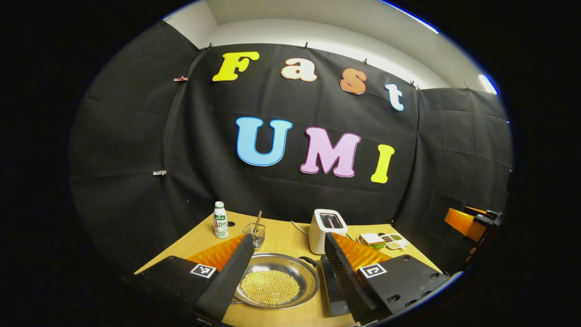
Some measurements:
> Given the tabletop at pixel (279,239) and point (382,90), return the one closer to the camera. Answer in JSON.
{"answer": "tabletop at pixel (279,239)"}
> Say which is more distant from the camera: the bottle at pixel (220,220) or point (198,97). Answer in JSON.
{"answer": "point (198,97)"}
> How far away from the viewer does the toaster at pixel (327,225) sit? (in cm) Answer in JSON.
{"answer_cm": 55.3}
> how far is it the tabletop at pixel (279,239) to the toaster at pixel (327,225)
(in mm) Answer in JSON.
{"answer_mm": 253}
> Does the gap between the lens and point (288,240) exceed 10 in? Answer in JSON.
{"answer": true}
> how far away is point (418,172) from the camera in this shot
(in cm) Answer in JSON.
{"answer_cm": 86.1}
